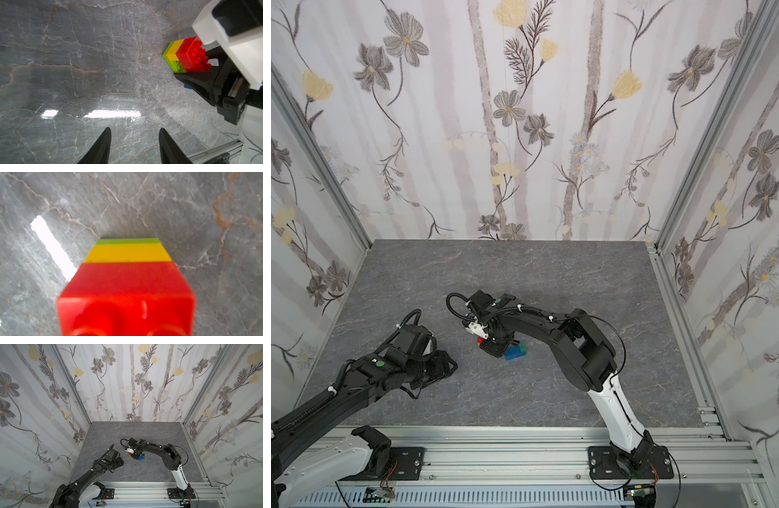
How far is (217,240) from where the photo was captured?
8.4cm

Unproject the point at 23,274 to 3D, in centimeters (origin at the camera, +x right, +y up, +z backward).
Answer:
(-6.1, -1.0, -8.5)

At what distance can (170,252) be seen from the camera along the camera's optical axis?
0.277 ft

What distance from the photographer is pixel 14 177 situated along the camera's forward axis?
0.233 ft

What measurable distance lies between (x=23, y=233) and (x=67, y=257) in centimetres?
2.5

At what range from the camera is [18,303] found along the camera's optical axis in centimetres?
9.1

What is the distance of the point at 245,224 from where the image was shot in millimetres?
81

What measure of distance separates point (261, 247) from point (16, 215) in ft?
0.429

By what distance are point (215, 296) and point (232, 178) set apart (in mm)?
61

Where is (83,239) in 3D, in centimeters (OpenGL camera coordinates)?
(-2.5, 0.7, -8.1)

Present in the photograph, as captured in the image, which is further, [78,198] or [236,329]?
[236,329]

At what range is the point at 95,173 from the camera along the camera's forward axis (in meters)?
0.072

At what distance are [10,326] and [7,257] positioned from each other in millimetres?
43

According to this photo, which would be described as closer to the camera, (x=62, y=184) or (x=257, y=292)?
(x=62, y=184)

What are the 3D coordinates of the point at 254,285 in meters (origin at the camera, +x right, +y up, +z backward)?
(0.073, -0.017, -0.092)

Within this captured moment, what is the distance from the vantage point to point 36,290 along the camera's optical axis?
8.9 cm

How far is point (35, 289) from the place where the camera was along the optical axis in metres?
0.089

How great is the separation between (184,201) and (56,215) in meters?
0.065

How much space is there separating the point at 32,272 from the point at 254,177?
12.4 centimetres

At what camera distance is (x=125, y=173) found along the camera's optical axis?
0.072m
